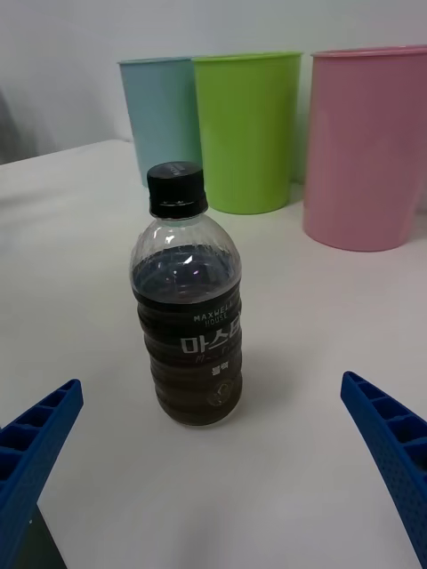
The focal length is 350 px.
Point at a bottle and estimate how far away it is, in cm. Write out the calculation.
Position in the image: (186, 281)
Edge pixels: (134, 293), (239, 292)
Apparent size = √((239 - 134)² + (293 - 292)²) = 105 px
Real size ≈ 6.2 cm
Depth = focal length · real size / apparent size = 350 · 6.2 / 105 = 20.7 cm
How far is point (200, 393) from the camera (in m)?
0.24
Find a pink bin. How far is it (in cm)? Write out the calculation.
Position in the image: (366, 171)
Edge pixels: (361, 249), (374, 49)
Apparent size = √((374 - 361)² + (249 - 49)²) = 200 px
Real size ≈ 22.2 cm
Depth = focal length · real size / apparent size = 350 · 22.2 / 200 = 38.9 cm
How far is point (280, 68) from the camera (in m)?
0.46
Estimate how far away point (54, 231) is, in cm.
56.4
